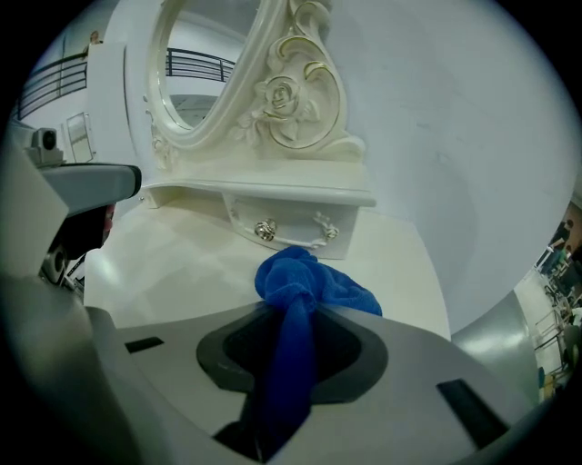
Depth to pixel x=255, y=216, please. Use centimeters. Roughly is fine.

16 centimeters.

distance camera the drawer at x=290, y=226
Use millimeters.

Somewhere near 144 millimeters.

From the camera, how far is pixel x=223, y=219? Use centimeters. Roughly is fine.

Maybe 25 centimeters.

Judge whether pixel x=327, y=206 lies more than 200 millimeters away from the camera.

No

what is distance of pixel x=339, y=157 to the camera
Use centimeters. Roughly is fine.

19 centimeters, roughly.

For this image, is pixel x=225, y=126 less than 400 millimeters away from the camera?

Yes

